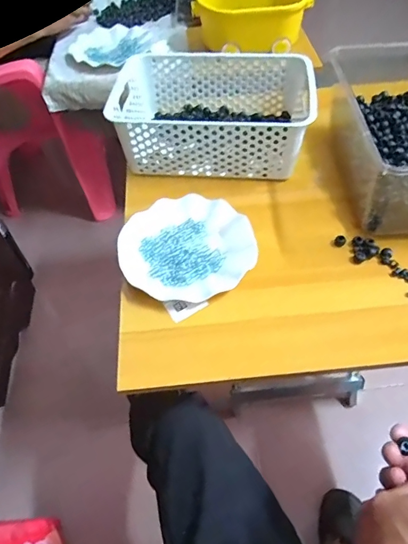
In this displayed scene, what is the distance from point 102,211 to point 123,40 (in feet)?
1.635

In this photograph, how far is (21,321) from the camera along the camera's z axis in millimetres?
1034

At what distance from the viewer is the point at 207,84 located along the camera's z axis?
0.730 meters

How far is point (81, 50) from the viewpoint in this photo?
36.46 inches

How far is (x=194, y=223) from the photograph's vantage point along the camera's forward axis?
600mm

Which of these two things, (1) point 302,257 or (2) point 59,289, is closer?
(1) point 302,257

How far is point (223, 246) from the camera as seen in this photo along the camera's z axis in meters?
0.571

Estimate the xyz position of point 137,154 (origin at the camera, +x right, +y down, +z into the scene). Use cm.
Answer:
(-10.4, -18.4, 64.2)

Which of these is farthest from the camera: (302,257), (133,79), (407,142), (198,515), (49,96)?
(49,96)

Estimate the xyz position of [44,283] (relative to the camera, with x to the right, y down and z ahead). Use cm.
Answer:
(-46.0, 3.5, 118.3)

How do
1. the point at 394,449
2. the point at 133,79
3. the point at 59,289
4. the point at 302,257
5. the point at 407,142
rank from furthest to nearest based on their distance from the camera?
the point at 59,289 → the point at 133,79 → the point at 407,142 → the point at 302,257 → the point at 394,449

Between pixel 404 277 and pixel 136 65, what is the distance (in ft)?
1.810

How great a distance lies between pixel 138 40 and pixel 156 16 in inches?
6.79

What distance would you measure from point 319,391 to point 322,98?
619mm

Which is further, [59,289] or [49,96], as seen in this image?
[59,289]

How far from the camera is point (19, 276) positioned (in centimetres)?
102.2

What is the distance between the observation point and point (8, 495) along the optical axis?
34.56 inches

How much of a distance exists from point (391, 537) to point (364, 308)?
10.45 inches

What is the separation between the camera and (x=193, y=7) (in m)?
0.865

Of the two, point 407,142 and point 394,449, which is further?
point 407,142

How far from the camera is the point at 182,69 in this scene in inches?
28.24

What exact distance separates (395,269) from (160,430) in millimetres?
364

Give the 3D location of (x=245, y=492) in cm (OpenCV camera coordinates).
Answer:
(4.4, 23.8, 44.2)
